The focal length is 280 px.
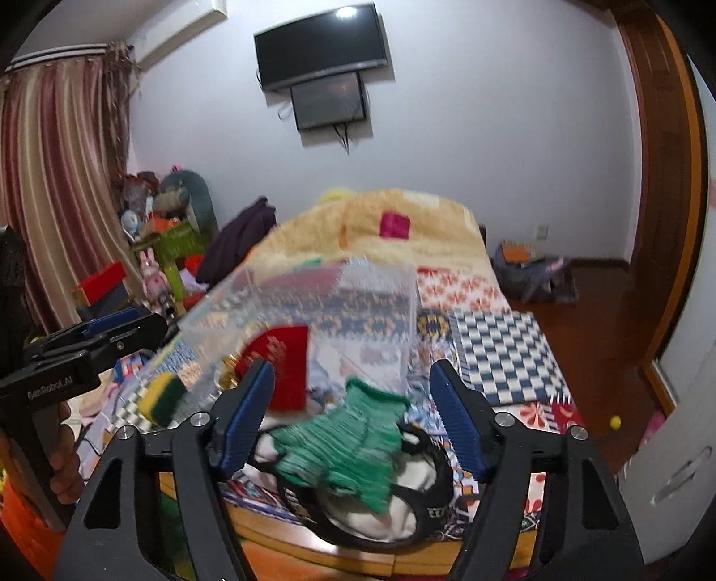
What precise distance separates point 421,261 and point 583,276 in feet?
5.155

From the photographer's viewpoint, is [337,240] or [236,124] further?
[236,124]

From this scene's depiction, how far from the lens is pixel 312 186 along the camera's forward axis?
1569 mm

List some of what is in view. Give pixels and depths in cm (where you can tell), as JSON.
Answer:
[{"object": "bed", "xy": [501, 339], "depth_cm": 31.4}, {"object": "yellow-green sponge", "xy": [163, 397], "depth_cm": 23.8}, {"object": "green knitted glove", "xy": [348, 442], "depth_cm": 15.2}, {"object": "clear plastic bin", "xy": [313, 303]}, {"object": "black strap", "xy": [425, 505], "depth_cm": 13.1}]

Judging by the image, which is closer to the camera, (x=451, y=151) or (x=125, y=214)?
(x=451, y=151)

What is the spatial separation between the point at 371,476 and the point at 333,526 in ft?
0.158

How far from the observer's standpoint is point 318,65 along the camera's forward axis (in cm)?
109.5

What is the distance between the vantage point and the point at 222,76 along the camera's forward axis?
122.3 centimetres

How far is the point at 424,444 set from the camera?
0.554 feet

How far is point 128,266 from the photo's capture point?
1433mm

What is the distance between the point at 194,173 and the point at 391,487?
2.034 meters

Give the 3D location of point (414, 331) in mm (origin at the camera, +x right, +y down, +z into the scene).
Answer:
(56, 31, 237)

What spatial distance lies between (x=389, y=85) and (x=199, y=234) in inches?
59.98

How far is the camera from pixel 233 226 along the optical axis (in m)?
0.978

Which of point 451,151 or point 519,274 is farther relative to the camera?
point 451,151

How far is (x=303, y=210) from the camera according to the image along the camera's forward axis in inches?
65.57

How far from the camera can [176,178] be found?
154.7 centimetres

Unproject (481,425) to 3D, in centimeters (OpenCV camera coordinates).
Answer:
(3.9, 3.9, 6.9)
